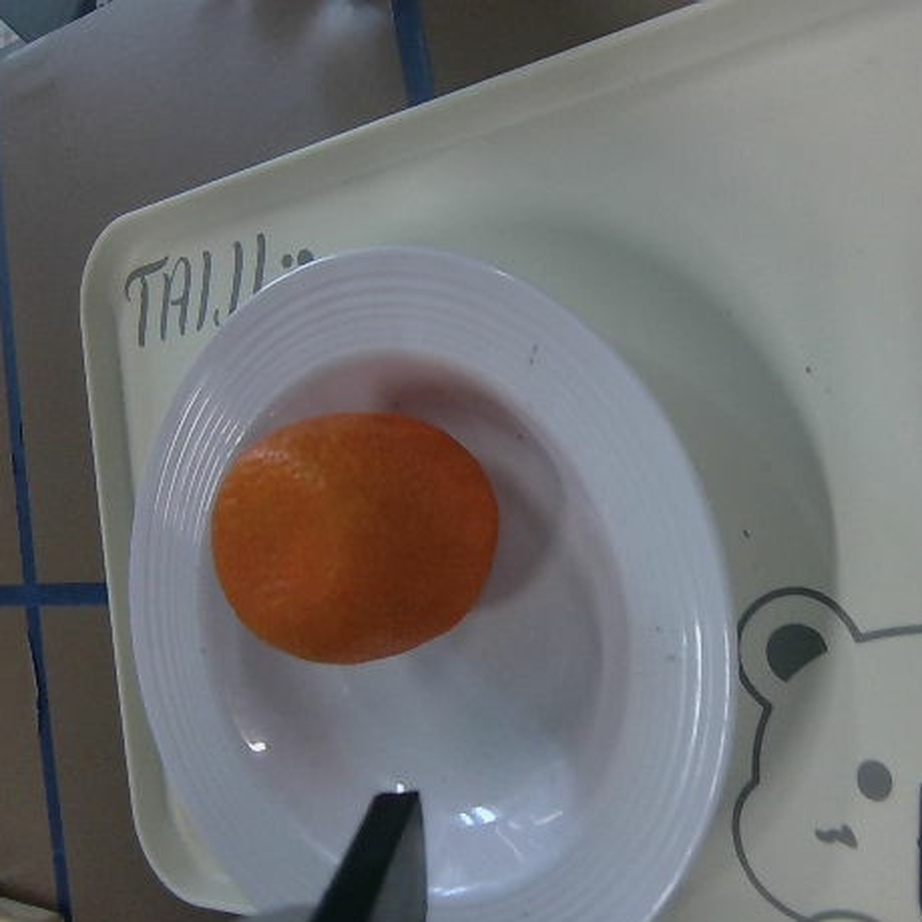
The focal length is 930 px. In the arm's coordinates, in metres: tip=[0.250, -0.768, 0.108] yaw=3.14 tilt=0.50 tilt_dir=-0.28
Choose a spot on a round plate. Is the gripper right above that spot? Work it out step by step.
Round plate: at (557, 732)
Spot straight below the gripper: (820, 703)
Offset right in the picture ≈ -0.082 m
Offset up in the picture ≈ -0.016 m
Picture right, in the arm's axes = (cos(yaw), sin(yaw)) = (cos(3.14), sin(3.14)) = (-1.000, 0.002)
Picture up, in the arm's axes = (-sin(yaw), cos(yaw)) = (-0.002, -1.000)
Move = offset right * picture right + offset up * picture up = -0.082 * (-1.000, 0.002) + (-0.016) * (-0.002, -1.000) = (0.082, 0.016) m
New position = tip + move = (0.250, -0.768) + (0.082, 0.016) = (0.332, -0.752) m
Length of the move = sqrt(0.082^2 + 0.016^2) = 0.084 m
Lined up (within 0.02 m)? 0.084 >= 0.02, so no
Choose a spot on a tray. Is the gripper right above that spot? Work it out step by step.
Tray: at (904, 250)
Spot straight below the gripper: (820, 703)
Offset right in the picture ≈ 0.027 m
Offset up in the picture ≈ 0.115 m
Picture right, in the arm's axes = (cos(yaw), sin(yaw)) = (cos(3.14), sin(3.14)) = (-1.000, 0.002)
Picture up, in the arm's axes = (-sin(yaw), cos(yaw)) = (-0.002, -1.000)
Move = offset right * picture right + offset up * picture up = 0.027 * (-1.000, 0.002) + 0.115 * (-0.002, -1.000) = (-0.027, -0.115) m
New position = tip + move = (0.250, -0.768) + (-0.027, -0.115) = (0.223, -0.883) m
Length of the move = sqrt((-0.027)^2 + (-0.115)^2) = 0.118 m
Lined up (within 0.02 m)? 0.118 >= 0.02, so no
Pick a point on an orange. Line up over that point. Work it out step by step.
Orange: at (356, 521)
Spot straight below the gripper: (820, 703)
Offset right in the picture ≈ -0.102 m
Offset up in the picture ≈ 0.051 m
Picture right, in the arm's axes = (cos(yaw), sin(yaw)) = (cos(3.14), sin(3.14)) = (-1.000, 0.002)
Picture up, in the arm's axes = (-sin(yaw), cos(yaw)) = (-0.002, -1.000)
Move = offset right * picture right + offset up * picture up = -0.102 * (-1.000, 0.002) + 0.051 * (-0.002, -1.000) = (0.102, -0.051) m
New position = tip + move = (0.250, -0.768) + (0.102, -0.051) = (0.352, -0.819) m
Length of the move = sqrt(0.102^2 + (-0.051)^2) = 0.114 m
Lined up already (within 0.02 m)? 0.114 >= 0.02, so no
